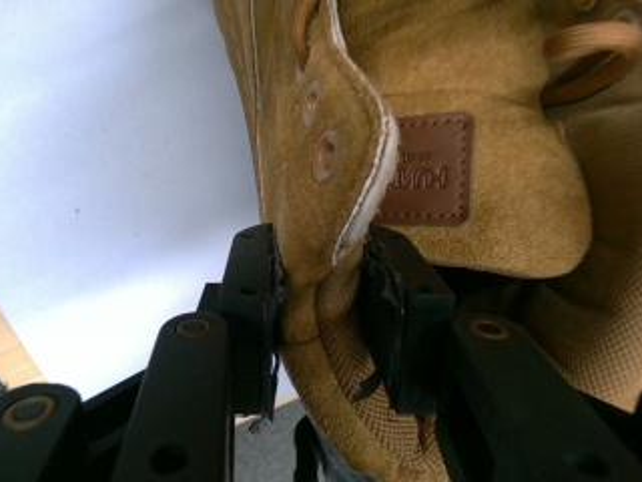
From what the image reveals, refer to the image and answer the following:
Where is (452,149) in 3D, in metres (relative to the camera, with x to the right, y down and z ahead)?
(0.037, -0.026, 0.127)

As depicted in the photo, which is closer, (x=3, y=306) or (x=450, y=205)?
(x=450, y=205)

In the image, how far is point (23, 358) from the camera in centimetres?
22.6

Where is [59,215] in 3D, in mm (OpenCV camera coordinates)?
(-133, -13, 209)

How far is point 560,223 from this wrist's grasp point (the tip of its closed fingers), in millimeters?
68

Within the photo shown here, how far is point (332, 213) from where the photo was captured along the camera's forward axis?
76mm

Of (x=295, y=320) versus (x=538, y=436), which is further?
(x=295, y=320)

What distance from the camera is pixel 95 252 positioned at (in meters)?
0.216

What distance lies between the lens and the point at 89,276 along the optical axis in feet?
0.717

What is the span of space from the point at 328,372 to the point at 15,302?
0.208 metres

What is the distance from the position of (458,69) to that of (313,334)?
0.305ft

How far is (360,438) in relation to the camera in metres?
0.088

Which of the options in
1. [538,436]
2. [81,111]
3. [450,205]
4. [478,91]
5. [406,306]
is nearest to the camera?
[538,436]

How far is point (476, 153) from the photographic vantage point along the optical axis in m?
0.128

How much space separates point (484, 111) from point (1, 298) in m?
0.241

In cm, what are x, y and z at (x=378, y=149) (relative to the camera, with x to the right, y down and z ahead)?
(0.9, -1.4, 6.8)

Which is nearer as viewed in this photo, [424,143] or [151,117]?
[424,143]

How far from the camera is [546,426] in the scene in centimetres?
5.6

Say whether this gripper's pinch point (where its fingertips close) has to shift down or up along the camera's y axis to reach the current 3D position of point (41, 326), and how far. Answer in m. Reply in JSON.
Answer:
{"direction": "down", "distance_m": 0.038}

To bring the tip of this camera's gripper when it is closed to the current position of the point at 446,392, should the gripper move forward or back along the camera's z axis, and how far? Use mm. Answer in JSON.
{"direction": "back", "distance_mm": 37}

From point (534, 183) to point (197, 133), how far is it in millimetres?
151

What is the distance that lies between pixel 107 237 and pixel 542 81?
0.199 metres

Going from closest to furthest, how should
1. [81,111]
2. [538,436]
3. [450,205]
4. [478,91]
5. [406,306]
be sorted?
1. [538,436]
2. [406,306]
3. [450,205]
4. [478,91]
5. [81,111]

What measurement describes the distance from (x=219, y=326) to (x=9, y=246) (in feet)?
0.646

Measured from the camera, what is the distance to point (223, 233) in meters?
0.225

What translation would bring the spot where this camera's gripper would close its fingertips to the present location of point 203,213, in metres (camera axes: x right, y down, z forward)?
(-0.060, -0.022, 0.107)

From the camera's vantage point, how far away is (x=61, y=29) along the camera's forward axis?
188 mm
